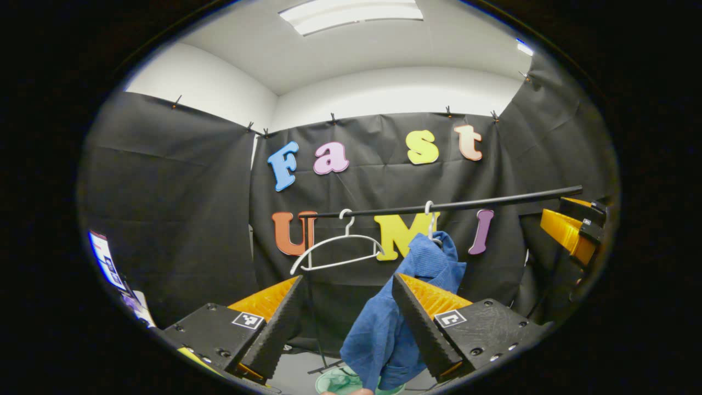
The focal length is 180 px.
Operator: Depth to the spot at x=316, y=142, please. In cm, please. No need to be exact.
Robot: It's about 99 cm away.
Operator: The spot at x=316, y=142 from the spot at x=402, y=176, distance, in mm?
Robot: Best guess: 552 mm.
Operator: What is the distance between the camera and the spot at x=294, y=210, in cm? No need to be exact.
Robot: About 95 cm.
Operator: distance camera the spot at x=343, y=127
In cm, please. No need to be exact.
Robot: Roughly 98 cm from the viewpoint.
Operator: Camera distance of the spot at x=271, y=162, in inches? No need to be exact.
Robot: Depth: 40 in.
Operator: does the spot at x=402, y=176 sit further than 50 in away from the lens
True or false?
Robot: False.
